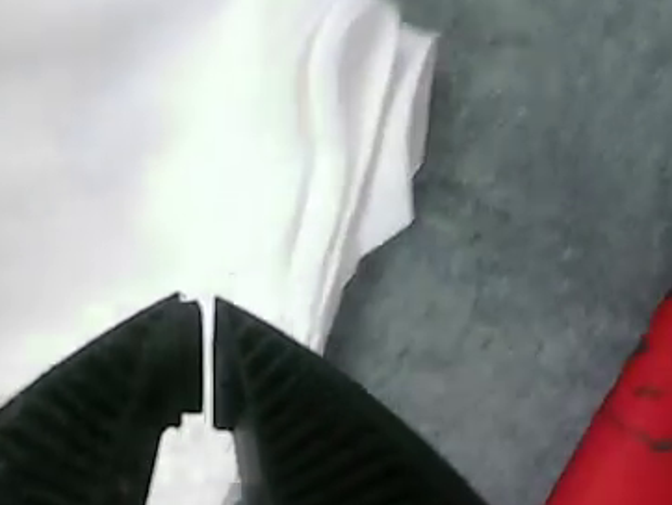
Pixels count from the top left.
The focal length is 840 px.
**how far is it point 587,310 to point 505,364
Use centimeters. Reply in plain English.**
Close to 2.6 cm.

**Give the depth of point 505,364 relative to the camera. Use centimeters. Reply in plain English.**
The camera is 24.0 cm from point 505,364.

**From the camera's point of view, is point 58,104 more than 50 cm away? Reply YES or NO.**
NO

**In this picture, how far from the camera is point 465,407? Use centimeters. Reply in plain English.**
24.1 cm from the camera.

